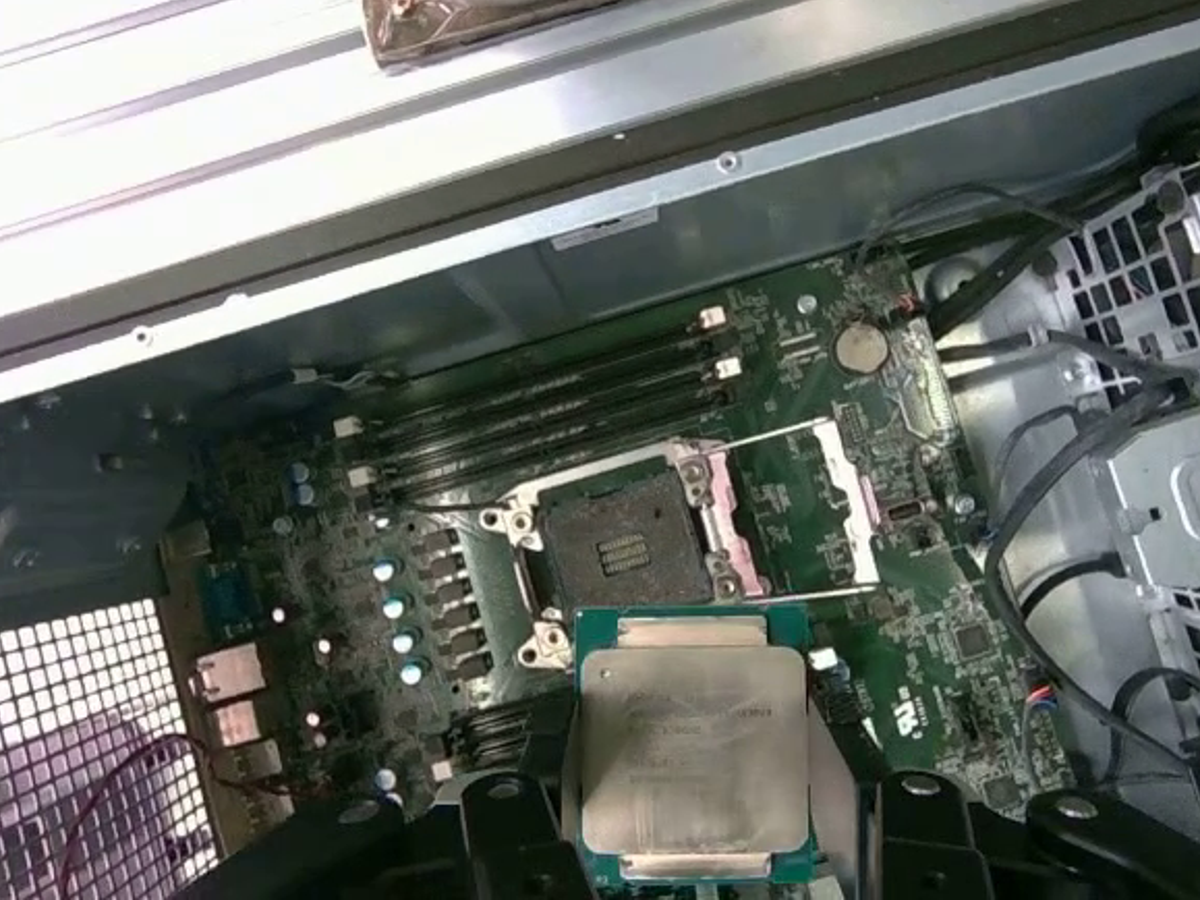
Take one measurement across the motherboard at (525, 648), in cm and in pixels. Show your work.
Physical size ≈ 30.0 cm
Opposite edges: (213, 737), (984, 518)
Apparent size = √((984 - 213)² + (737 - 518)²) = 801 px
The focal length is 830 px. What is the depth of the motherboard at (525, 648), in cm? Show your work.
Distance = focal length · physical size / apparent size = 830 · 30.0 / 801 = 31.1 cm
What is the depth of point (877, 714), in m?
0.32
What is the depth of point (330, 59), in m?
0.37
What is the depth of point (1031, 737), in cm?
31.7
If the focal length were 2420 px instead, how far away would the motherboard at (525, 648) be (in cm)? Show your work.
Distance = focal length · physical size / apparent size = 2420 · 30.0 / 801 = 90.6 cm
